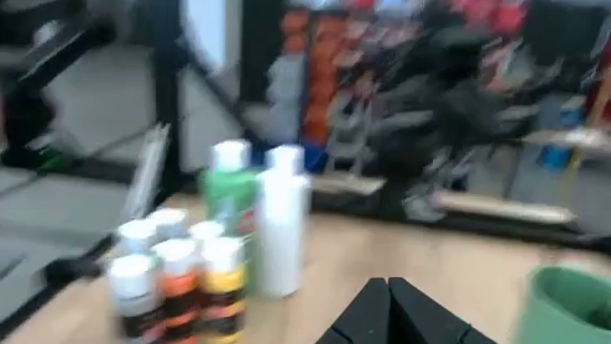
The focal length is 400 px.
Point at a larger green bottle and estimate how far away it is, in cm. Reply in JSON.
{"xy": [229, 186], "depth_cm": 37.9}
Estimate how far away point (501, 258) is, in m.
0.607
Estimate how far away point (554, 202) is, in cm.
315.4
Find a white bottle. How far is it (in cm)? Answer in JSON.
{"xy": [285, 181], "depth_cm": 39.2}
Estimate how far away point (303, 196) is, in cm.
40.6
